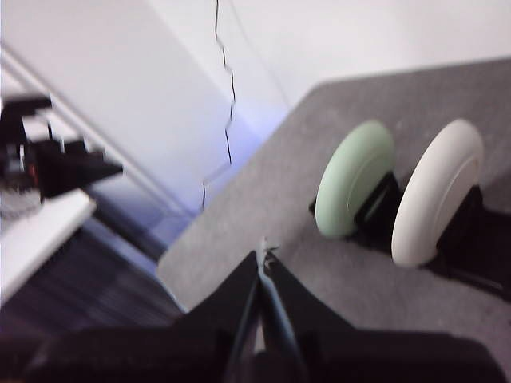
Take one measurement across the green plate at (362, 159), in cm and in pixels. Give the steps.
Actual size ≈ 18.3 cm
Opposite edges: (319, 231), (384, 127)
Size in pixels = √((384 - 319)² + (231 - 127)²) = 123 px
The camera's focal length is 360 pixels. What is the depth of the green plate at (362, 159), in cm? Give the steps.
Distance = focal length · actual size / size in pixels = 360 · 18.3 / 123 = 53.6 cm
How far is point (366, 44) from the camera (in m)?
0.902
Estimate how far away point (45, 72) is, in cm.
128.1
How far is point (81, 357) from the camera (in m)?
0.053
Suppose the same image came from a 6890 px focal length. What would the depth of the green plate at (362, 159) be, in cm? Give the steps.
Distance = focal length · actual size / size in pixels = 6890 · 18.3 / 123 = 1025.1 cm
